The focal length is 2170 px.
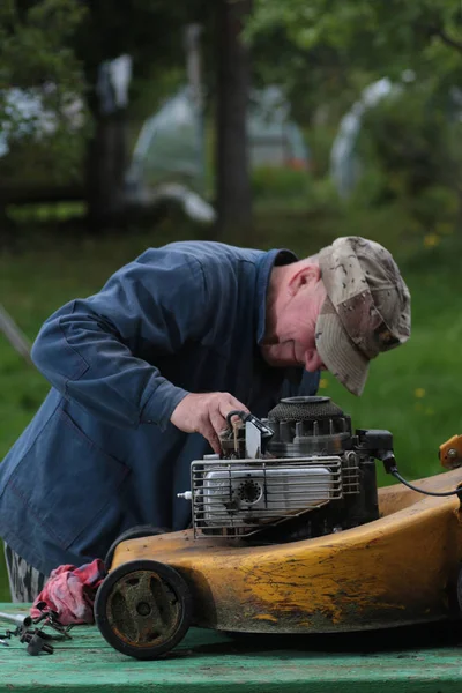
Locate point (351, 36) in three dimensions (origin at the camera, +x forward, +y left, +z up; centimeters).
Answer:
(1630, -91, 233)

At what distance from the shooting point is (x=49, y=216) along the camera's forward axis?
1245 inches

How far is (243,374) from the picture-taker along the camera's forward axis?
6.01m

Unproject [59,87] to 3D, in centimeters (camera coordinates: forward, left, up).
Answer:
(851, 67, 102)

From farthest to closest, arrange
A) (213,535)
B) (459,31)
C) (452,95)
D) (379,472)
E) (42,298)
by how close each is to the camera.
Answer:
(452,95) > (42,298) > (459,31) > (379,472) > (213,535)

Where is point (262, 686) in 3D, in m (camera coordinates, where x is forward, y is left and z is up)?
(4.36, -0.06, -0.68)

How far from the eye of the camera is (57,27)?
891 cm

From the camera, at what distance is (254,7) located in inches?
855

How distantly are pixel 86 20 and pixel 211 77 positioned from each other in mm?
8504

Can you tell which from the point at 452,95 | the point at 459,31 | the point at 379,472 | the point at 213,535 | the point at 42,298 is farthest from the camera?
the point at 452,95

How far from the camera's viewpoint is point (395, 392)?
563 inches

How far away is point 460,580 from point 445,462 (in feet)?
2.87

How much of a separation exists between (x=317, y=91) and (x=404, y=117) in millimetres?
1390

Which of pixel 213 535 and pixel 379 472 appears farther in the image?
pixel 379 472

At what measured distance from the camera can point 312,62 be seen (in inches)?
1044

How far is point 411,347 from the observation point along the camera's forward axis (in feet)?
54.3

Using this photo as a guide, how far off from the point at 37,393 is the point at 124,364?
974 cm

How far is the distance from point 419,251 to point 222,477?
1857 cm

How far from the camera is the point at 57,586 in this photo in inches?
213

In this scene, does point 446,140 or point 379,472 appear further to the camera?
point 446,140

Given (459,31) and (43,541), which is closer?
(43,541)

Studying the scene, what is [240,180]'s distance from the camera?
27.6m

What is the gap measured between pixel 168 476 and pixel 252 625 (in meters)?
1.21
